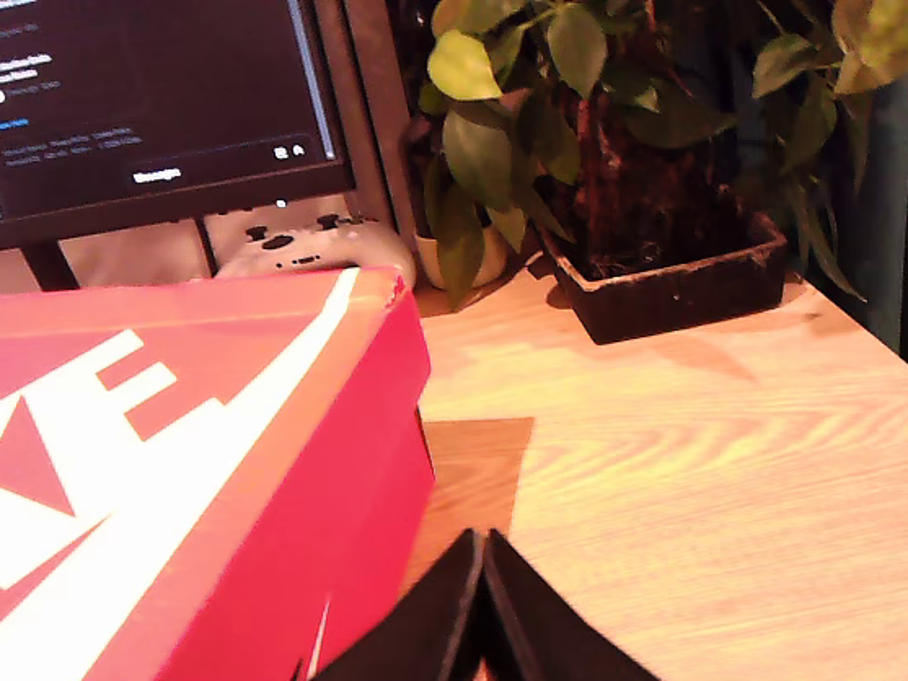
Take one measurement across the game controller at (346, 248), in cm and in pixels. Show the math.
Real span ~ 13.0 cm
Edge pixels: (246, 244), (409, 252)
Apparent span = sqrt((409 - 246)**2 + (252 - 244)**2) = 163 px
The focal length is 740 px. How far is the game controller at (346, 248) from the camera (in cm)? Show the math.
Depth = focal length * real span / apparent span = 740 * 13.0 / 163 = 59.0 cm
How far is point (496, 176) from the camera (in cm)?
41.9
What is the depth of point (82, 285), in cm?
62.0
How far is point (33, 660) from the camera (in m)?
0.158
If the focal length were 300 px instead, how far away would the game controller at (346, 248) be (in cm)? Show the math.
Depth = focal length * real span / apparent span = 300 * 13.0 / 163 = 23.9 cm
